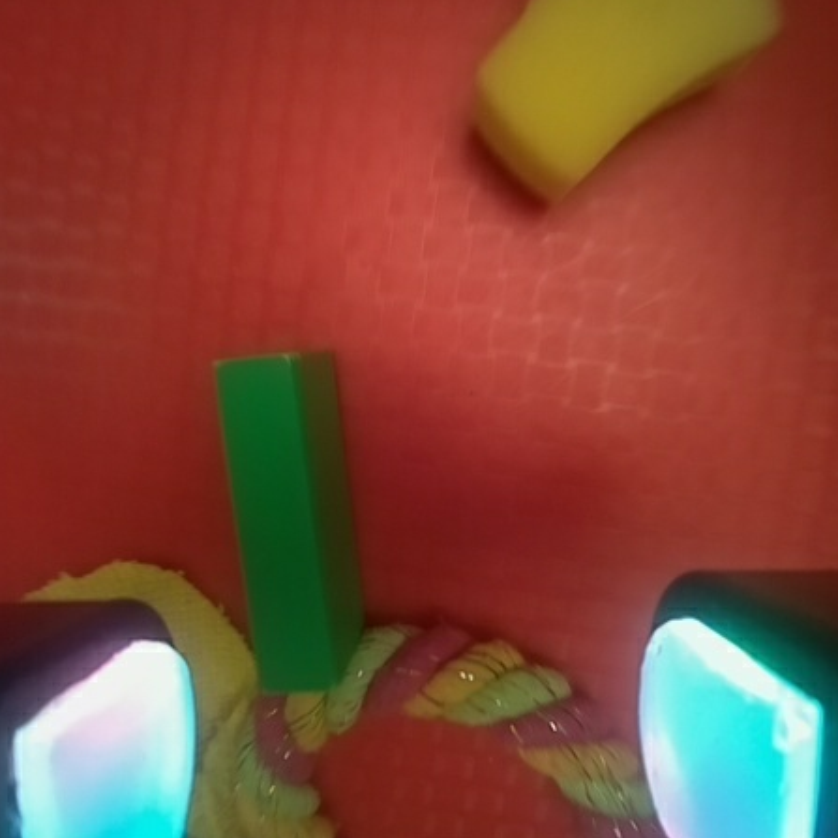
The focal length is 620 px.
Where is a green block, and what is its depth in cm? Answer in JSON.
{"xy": [280, 407], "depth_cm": 10.6}
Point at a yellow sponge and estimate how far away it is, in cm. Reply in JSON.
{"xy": [625, 30], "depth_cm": 10.0}
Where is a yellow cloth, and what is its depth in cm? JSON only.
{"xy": [216, 655], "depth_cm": 13.7}
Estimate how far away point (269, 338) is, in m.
0.14
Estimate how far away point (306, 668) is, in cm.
11.1
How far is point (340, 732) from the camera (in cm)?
12.7
